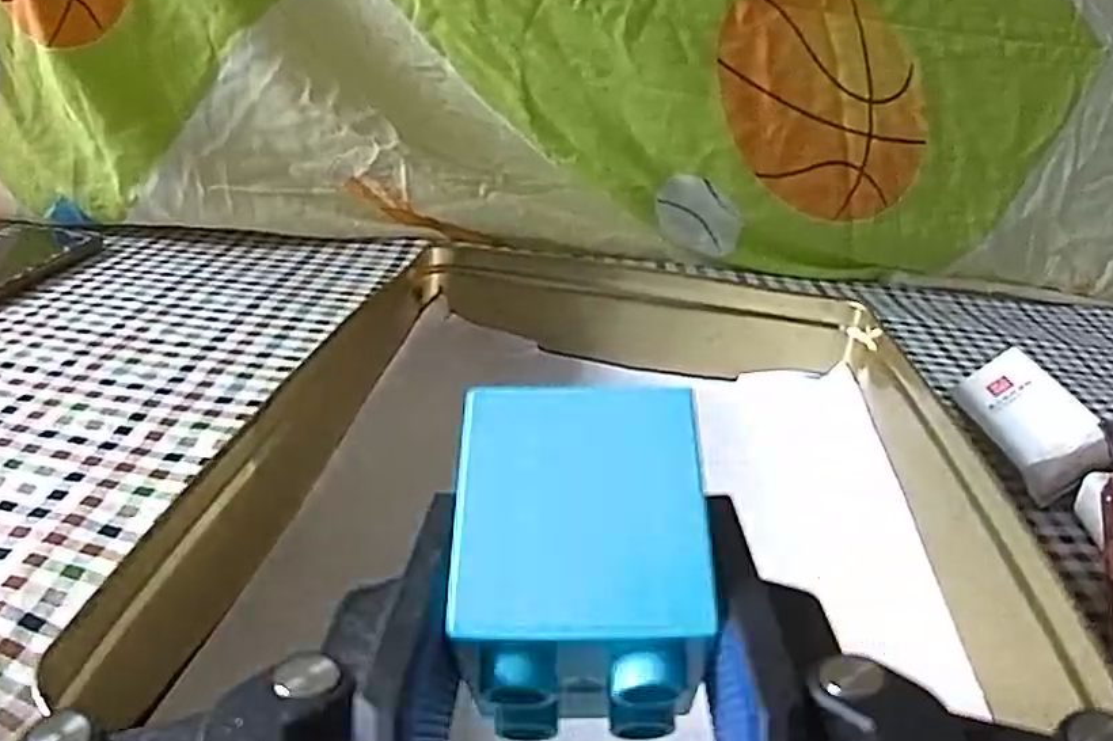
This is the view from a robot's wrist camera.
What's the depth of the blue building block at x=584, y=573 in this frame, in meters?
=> 0.092
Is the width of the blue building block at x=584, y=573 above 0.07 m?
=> no
